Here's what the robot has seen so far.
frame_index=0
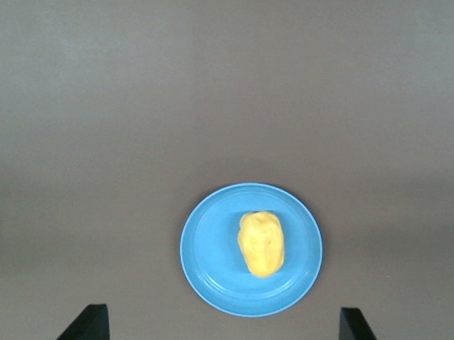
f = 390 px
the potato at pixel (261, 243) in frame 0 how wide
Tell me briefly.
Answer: Best guess: 2.3 in.
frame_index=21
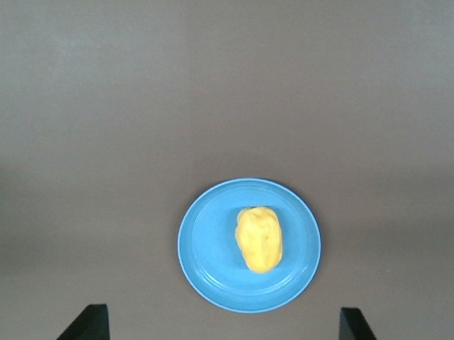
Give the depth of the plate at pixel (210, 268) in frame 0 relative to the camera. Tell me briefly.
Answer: 22.4 in or so.
